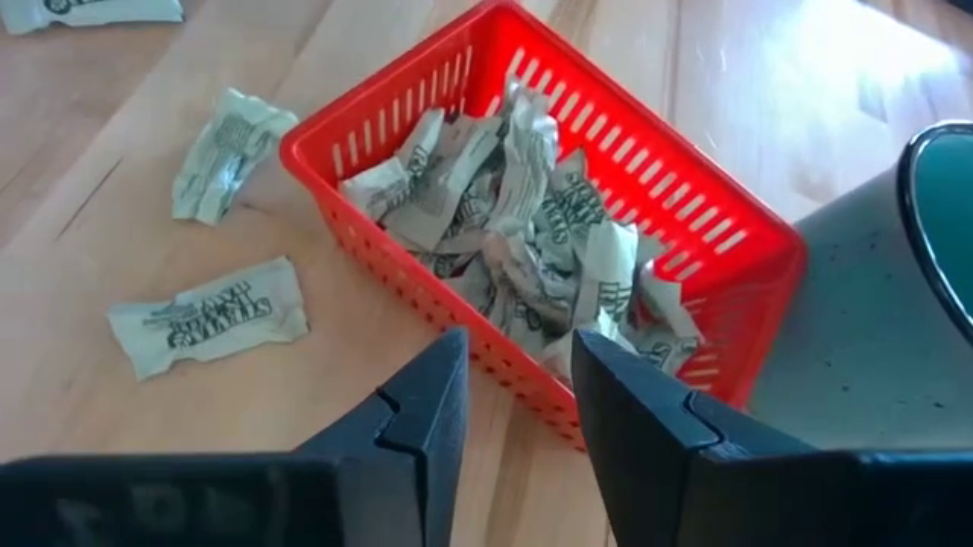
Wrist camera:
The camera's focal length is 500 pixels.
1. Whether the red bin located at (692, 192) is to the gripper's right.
yes
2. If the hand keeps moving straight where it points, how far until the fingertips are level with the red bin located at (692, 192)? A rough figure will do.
9 cm
